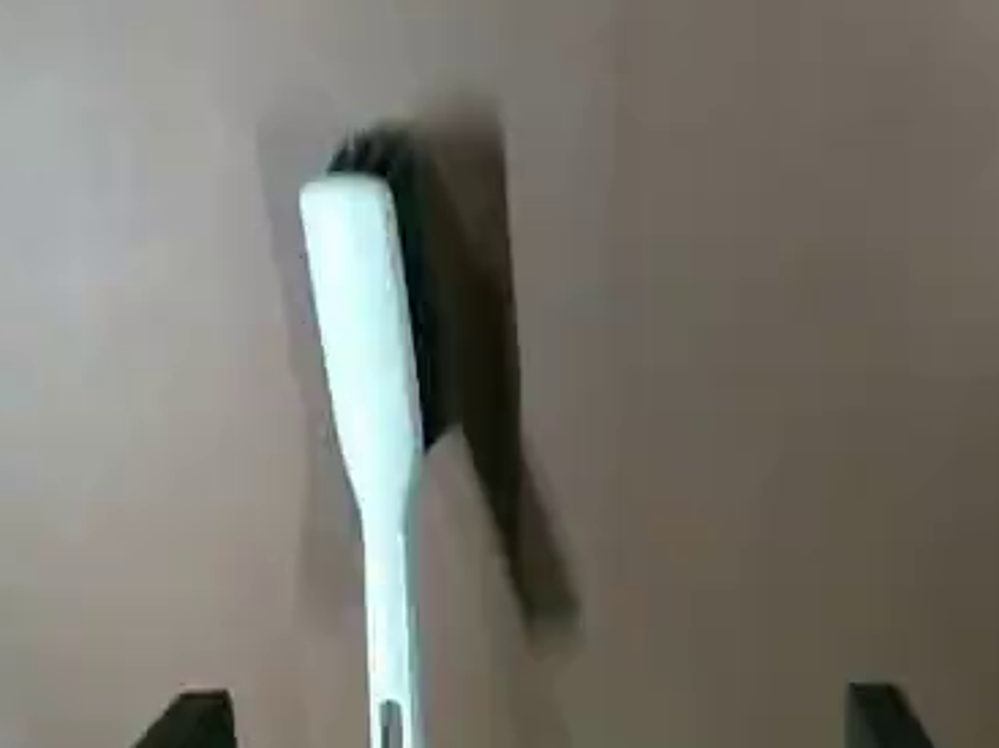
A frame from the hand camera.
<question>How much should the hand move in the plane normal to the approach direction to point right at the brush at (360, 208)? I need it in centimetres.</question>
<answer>left by 9.1 cm; up by 7.1 cm</answer>
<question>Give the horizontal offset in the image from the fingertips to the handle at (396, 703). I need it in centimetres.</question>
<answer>left by 8.7 cm</answer>
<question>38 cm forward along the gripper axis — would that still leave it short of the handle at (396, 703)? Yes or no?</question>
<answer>no</answer>
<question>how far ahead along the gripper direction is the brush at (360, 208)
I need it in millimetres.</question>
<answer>274 mm</answer>
